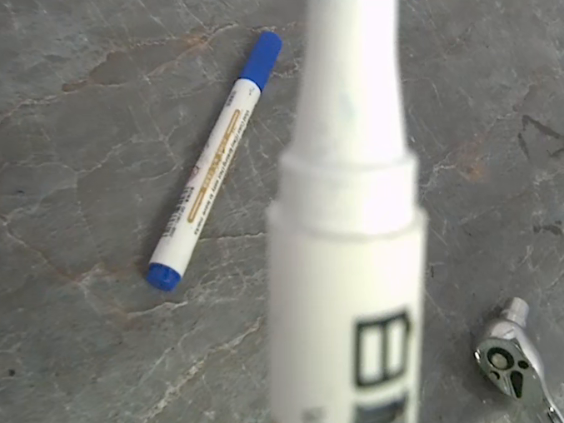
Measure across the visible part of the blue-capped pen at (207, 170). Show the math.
Real size ≈ 13.7 cm
Opposite edges: (157, 288), (269, 30)
Apparent size = √((269 − 157)² + (288 − 30)²) = 281 px
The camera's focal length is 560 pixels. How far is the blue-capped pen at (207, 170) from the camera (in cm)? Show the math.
Depth = focal length × real size ÷ apparent size = 560 × 13.7 ÷ 281 = 27.3 cm
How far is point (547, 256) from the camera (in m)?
0.346
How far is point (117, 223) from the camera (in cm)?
23.3
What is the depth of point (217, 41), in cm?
29.4
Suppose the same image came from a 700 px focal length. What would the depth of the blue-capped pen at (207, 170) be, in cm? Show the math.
Depth = focal length × real size ÷ apparent size = 700 × 13.7 ÷ 281 = 34.1 cm
